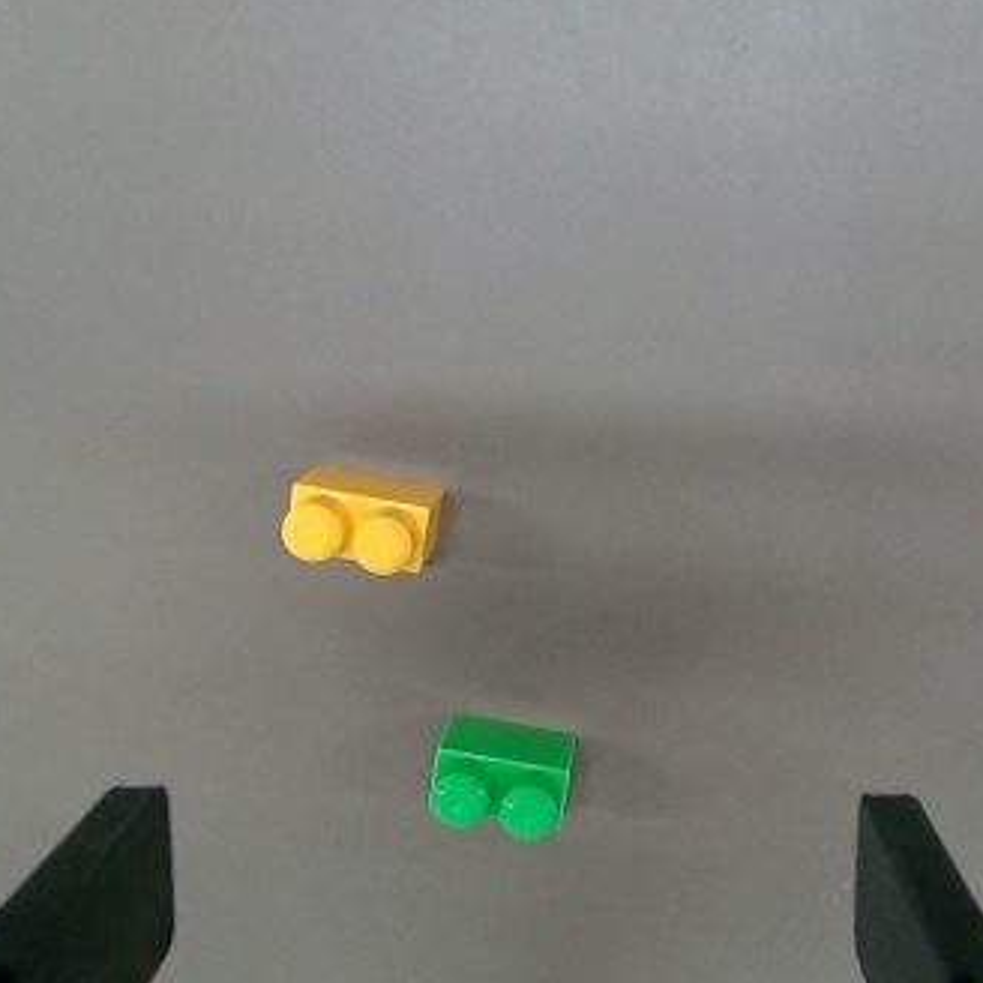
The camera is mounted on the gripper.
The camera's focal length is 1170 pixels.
**Compute the lateral displacement of the yellow block at (364, 519) from the center of the fingertips.**
Close to 91mm left.

**Would the hand remain short of the yellow block at (364, 519) following a 570mm forward move along its axis? Write 1 for yes and 0 for no.**
0

